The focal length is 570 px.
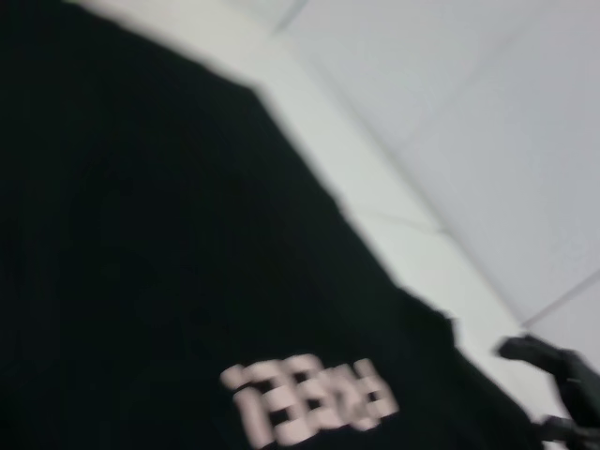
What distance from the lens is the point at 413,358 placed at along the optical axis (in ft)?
1.74

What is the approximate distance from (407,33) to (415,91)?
0.11 meters

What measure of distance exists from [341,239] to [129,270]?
1.007ft

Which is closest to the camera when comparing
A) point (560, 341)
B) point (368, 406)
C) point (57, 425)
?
point (57, 425)

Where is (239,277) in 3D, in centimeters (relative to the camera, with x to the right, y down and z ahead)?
(-4.0, 3.6, 42.2)

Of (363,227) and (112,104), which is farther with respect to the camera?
(363,227)

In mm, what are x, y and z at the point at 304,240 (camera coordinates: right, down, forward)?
(10, 12, 545)

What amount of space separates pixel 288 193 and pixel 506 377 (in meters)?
0.36

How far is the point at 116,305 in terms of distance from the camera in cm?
31.6

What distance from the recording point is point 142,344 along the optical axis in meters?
0.31

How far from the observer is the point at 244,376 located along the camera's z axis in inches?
13.80

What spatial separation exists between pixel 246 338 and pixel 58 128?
191mm

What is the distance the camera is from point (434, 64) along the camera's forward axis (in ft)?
3.36

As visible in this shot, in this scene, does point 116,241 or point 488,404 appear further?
point 488,404

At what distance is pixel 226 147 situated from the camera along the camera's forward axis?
57.0cm

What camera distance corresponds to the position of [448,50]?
1010 mm

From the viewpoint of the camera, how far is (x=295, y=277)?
0.48 m

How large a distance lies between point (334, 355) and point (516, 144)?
648 mm

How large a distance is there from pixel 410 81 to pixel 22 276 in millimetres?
889

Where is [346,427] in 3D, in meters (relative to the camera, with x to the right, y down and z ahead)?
(0.036, 0.136, 0.390)

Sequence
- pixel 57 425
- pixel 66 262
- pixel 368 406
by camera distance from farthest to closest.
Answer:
pixel 368 406 > pixel 66 262 > pixel 57 425

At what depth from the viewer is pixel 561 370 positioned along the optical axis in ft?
1.79

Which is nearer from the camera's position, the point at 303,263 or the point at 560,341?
the point at 303,263
